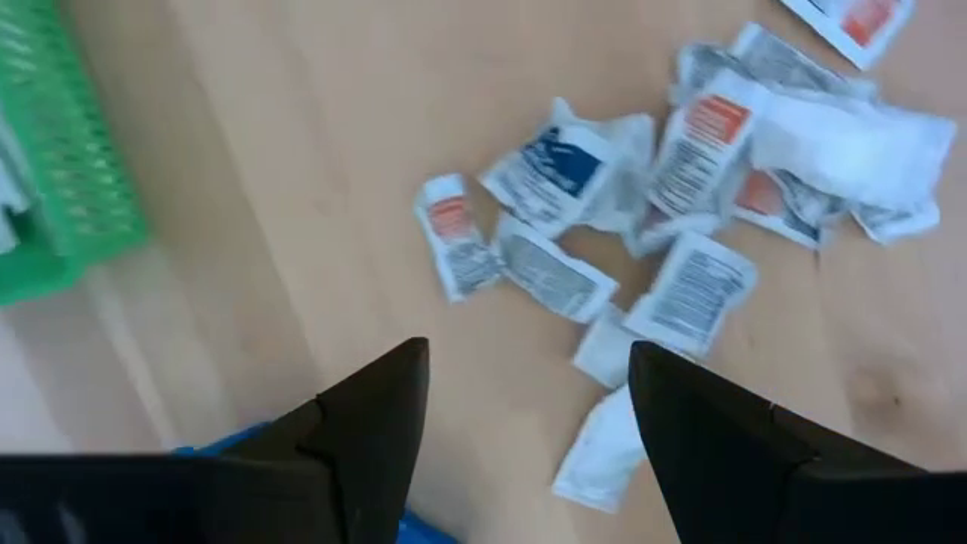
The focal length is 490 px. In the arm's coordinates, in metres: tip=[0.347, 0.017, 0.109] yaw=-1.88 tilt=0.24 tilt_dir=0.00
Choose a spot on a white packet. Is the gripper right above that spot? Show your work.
White packet: at (565, 284)
Spot straight below the gripper: (530, 290)
Gap right in the picture ≈ 0.016 m
Gap up in the picture ≈ 0.003 m
Picture right, in the arm's axes = (cos(yaw), sin(yaw)) = (cos(-1.88), sin(-1.88)) = (-0.304, -0.953)
Picture up, in the arm's axes = (-sin(yaw), cos(yaw)) = (0.953, -0.304)
Move = gap right × picture right + gap up × picture up = 0.016 × (-0.304, -0.953) + 0.003 × (0.953, -0.304) = (-0.002, -0.016) m
Target = tip + move = (0.347, 0.017) + (-0.002, -0.016) = (0.345, 0.001) m
Distance to move = √((-0.002)² + (-0.016)²) = 0.016 m
Lined up (within 0.02 m)? 0.016 < 0.02, so yes
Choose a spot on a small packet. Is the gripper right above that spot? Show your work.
Small packet: at (606, 455)
Spot straight below the gripper: (530, 290)
Gap right in the picture ≈ 0.038 m
Gap up in the picture ≈ -0.081 m
Picture right, in the arm's axes = (cos(yaw), sin(yaw)) = (cos(-1.88), sin(-1.88)) = (-0.304, -0.953)
Picture up, in the arm's axes = (-sin(yaw), cos(yaw)) = (0.953, -0.304)
Move = gap right × picture right + gap up × picture up = 0.038 × (-0.304, -0.953) + (-0.081) × (0.953, -0.304) = (-0.089, -0.012) m
Target = tip + move = (0.347, 0.017) + (-0.089, -0.012) = (0.258, 0.005) m
Distance to move = √((-0.089)² + (-0.012)²) = 0.090 m
Lined up (within 0.02 m)? 0.090 ≥ 0.02, so no
